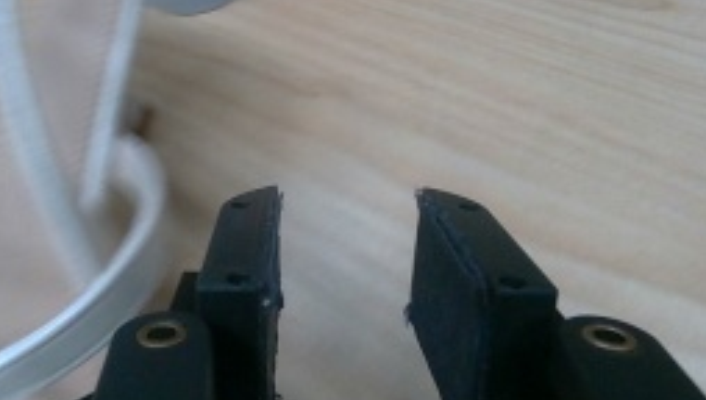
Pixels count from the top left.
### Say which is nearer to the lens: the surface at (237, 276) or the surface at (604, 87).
The surface at (237, 276).

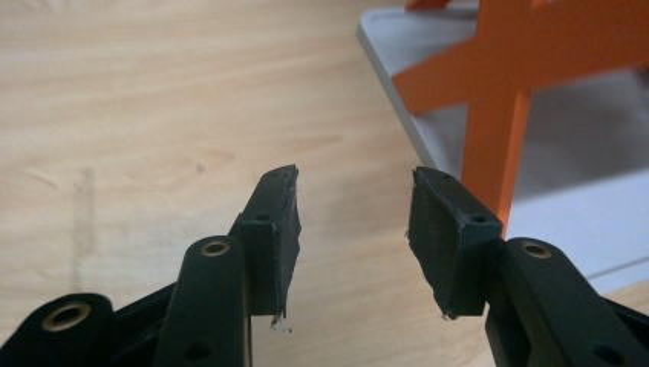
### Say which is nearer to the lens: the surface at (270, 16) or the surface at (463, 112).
The surface at (463, 112).

